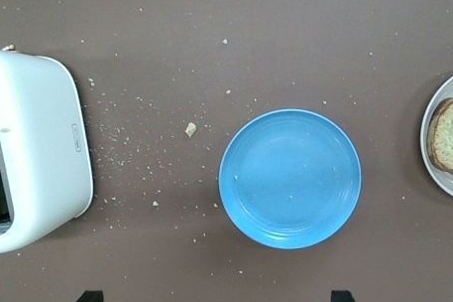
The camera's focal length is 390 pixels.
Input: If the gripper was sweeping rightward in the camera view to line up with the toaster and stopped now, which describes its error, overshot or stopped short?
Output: overshot
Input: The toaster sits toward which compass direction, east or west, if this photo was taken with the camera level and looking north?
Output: west
